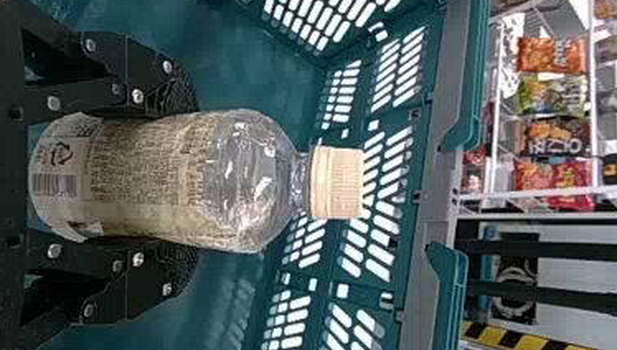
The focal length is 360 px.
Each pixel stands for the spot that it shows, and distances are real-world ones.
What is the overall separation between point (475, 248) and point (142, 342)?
1178 mm

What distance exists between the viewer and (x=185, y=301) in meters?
0.377

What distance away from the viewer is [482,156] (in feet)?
4.512

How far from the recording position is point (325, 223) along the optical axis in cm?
38.2

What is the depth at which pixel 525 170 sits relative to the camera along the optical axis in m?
1.171

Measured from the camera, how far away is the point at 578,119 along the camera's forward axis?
1.169 m

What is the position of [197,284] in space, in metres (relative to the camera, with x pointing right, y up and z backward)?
(-0.117, -0.116, -0.385)

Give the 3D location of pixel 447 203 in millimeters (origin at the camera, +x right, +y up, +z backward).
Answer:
(107, -22, -269)

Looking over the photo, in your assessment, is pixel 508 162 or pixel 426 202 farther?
pixel 508 162

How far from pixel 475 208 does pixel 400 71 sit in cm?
116.4

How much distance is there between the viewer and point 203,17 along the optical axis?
0.417 metres

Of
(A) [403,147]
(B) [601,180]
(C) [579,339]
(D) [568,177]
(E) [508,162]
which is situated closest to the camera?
(A) [403,147]

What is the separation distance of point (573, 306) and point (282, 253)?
127.8 centimetres

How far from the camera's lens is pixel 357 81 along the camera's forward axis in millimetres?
429

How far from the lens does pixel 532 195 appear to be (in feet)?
3.248

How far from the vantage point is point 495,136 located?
1.135 meters

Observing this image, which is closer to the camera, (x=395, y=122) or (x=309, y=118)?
(x=395, y=122)

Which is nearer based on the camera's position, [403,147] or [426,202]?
[426,202]

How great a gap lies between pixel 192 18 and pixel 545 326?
2.055 metres

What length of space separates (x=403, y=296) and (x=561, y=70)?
4.440 ft

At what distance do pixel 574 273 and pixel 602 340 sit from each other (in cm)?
29.9

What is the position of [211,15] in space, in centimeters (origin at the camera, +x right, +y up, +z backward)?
(-11.2, 18.6, -42.4)

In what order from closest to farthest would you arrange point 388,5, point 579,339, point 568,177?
point 388,5, point 568,177, point 579,339
